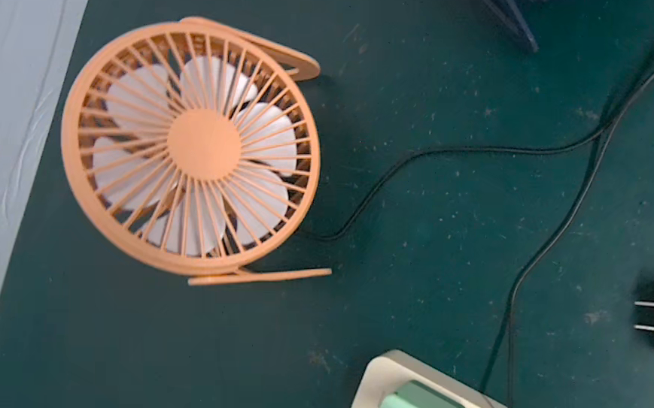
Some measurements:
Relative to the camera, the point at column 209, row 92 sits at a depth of 30.2 centimeters.
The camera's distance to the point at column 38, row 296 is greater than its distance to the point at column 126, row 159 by 17.3 centimeters.
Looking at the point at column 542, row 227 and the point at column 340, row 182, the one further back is the point at column 340, row 182.
